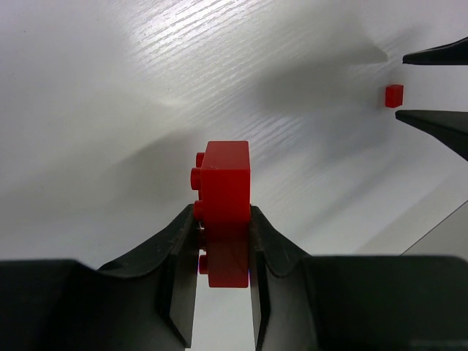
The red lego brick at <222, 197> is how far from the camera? 0.115 m
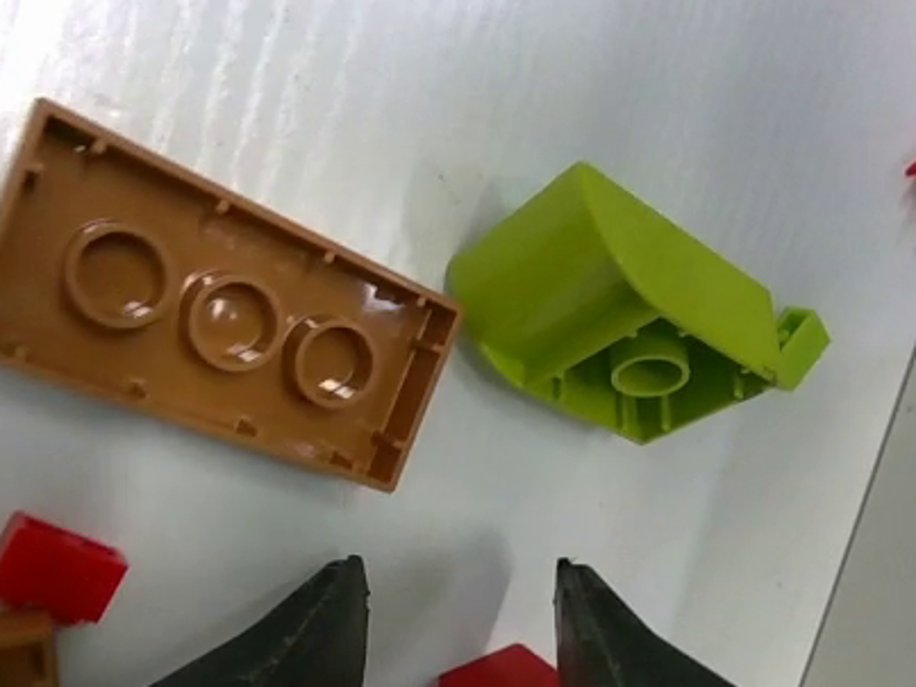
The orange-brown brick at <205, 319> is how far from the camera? 0.123 m
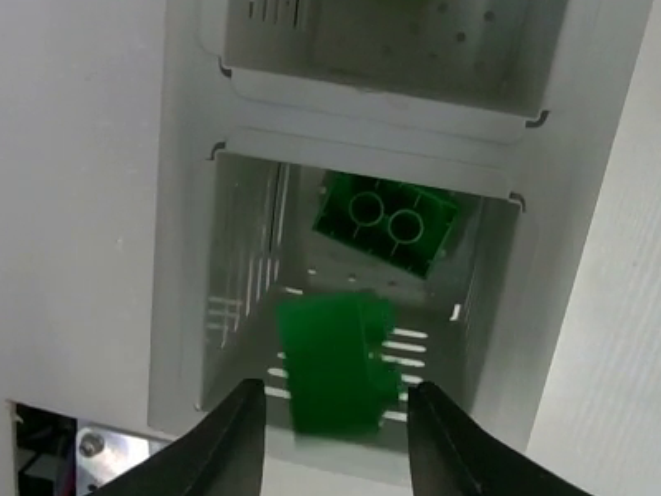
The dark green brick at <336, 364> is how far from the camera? 0.150 m
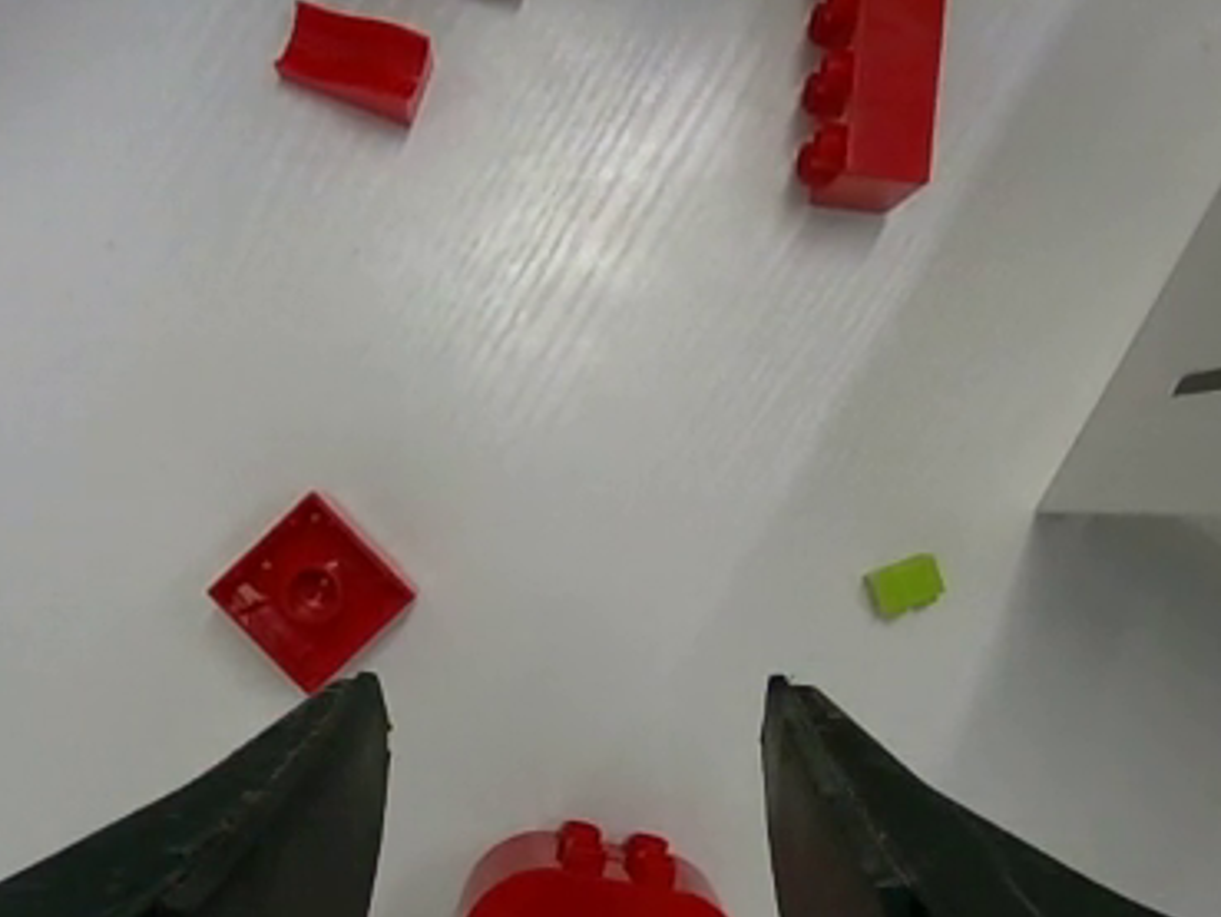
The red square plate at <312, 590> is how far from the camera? 0.281 m
